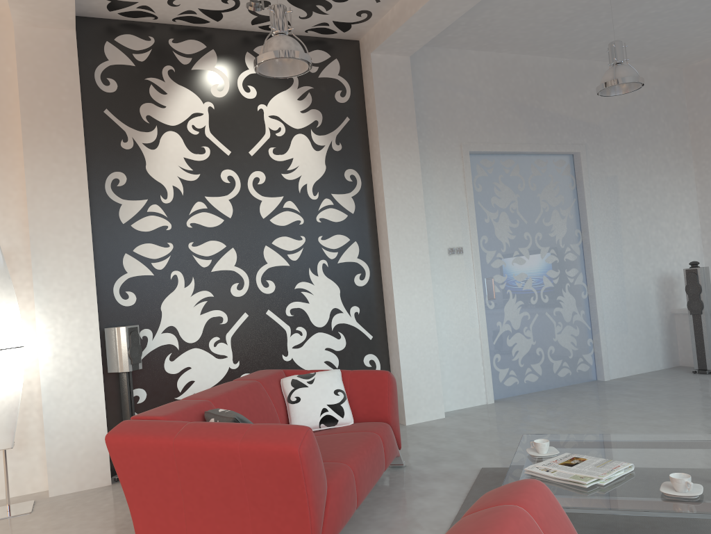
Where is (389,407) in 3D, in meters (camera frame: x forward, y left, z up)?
(3.90, -0.22, -0.89)

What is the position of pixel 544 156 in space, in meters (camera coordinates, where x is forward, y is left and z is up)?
(6.59, -2.03, 1.19)

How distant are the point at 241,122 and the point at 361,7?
1.36m

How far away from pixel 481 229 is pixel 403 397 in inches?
75.5

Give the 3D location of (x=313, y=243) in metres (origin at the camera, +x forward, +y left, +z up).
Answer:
(5.36, 0.37, 0.21)

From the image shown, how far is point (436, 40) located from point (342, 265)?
2.34m

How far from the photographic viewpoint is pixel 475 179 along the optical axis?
621cm

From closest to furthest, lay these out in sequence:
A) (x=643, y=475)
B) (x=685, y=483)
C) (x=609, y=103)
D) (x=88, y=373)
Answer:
(x=685, y=483), (x=643, y=475), (x=88, y=373), (x=609, y=103)

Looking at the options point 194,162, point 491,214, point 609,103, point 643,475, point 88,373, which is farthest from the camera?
point 609,103

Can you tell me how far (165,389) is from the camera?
188 inches

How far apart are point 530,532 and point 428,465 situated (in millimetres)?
2900

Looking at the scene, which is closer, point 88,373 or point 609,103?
point 88,373

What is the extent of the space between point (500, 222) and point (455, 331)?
126 centimetres

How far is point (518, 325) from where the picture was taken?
6.30 meters

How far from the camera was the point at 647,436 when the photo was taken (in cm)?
332

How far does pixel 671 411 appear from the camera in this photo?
16.3 ft

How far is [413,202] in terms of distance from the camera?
5562mm

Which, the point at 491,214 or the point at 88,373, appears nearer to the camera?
the point at 88,373

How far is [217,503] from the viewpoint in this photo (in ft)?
8.45

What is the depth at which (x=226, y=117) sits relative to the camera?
5.12m

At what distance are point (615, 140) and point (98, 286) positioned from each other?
5.58 metres

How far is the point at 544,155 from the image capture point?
6588mm

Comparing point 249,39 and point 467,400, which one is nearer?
point 249,39
